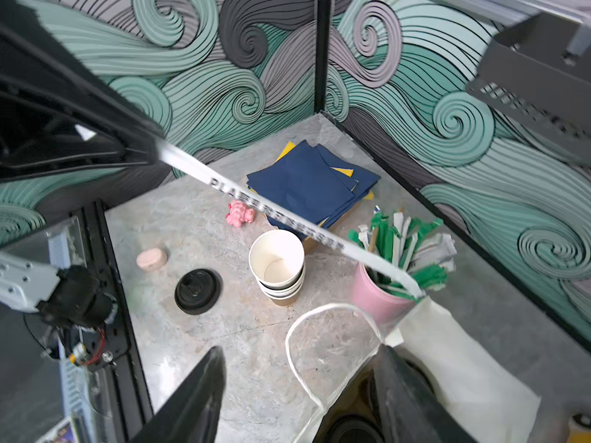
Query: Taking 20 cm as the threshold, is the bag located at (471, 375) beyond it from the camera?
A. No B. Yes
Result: B. Yes
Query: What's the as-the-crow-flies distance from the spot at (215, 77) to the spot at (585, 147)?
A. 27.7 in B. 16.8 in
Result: A. 27.7 in
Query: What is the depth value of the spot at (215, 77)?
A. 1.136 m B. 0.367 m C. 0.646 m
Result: C. 0.646 m
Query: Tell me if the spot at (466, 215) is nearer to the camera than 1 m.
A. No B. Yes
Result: B. Yes
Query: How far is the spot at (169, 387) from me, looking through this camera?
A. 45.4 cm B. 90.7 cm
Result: A. 45.4 cm
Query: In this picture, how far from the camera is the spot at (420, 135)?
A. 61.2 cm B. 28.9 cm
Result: A. 61.2 cm
